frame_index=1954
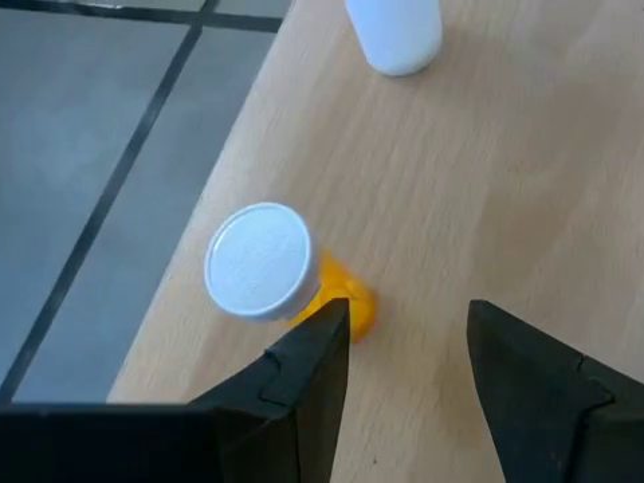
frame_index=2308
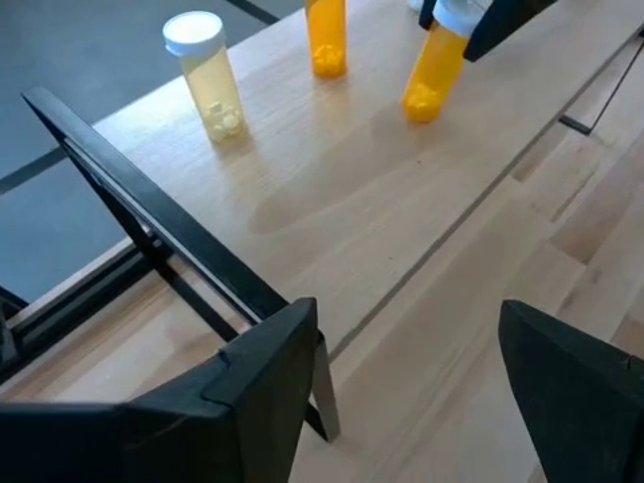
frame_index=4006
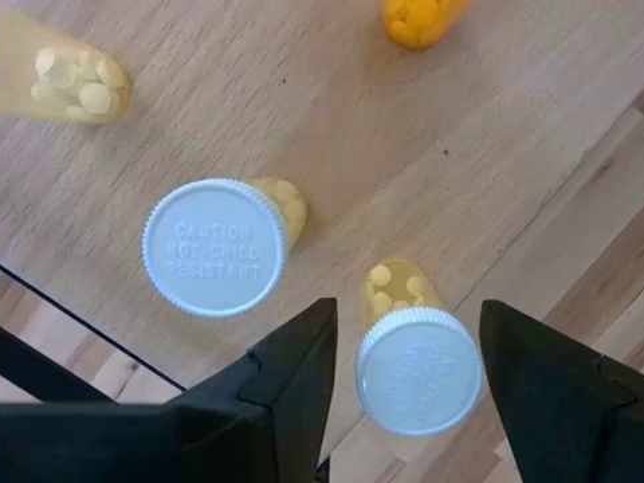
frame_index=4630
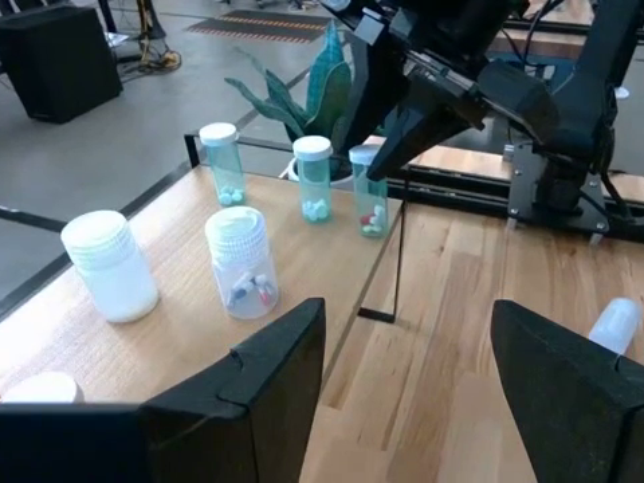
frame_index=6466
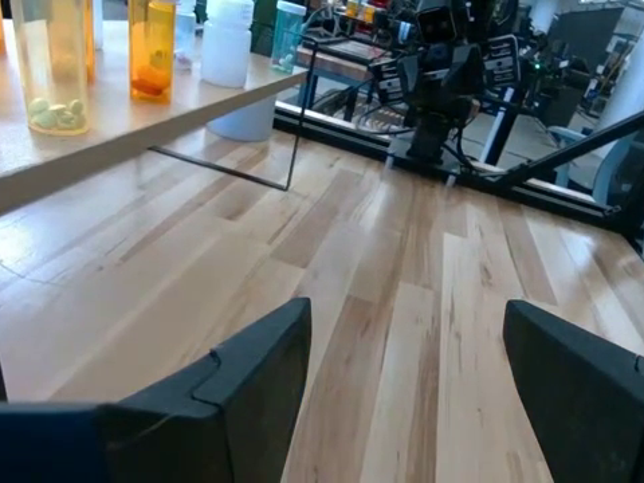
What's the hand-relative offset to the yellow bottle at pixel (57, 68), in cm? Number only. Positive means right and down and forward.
-13.9, -6.3, 9.0
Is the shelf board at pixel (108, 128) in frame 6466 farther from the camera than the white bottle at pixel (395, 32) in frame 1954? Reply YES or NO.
YES
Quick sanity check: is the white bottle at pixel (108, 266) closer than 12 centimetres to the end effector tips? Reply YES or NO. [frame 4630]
NO
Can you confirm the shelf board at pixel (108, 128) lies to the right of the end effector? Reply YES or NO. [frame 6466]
NO
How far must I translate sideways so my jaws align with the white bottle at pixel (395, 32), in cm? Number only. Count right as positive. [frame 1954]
-0.4
